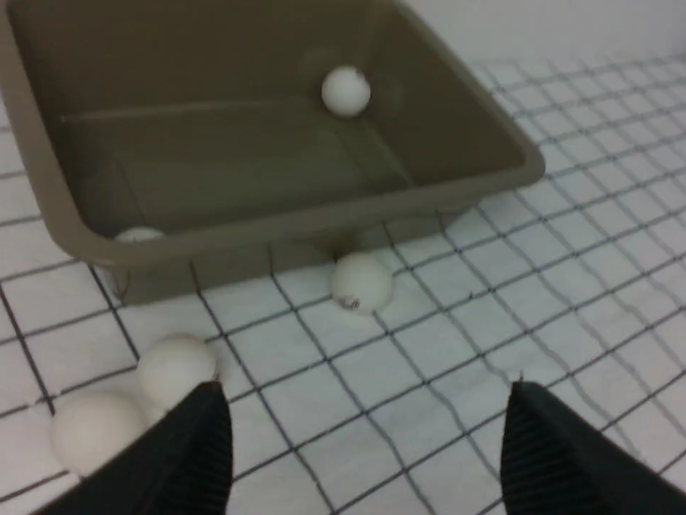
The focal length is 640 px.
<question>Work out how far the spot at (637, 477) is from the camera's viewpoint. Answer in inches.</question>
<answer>3.3in</answer>
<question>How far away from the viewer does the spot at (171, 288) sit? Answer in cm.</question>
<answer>32.0cm</answer>
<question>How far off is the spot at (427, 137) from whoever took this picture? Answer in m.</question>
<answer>0.463m</answer>
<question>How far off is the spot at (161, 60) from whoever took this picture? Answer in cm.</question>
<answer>40.0cm</answer>
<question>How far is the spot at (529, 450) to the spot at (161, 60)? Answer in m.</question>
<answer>0.362m</answer>
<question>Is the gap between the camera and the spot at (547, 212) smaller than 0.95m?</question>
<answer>yes</answer>
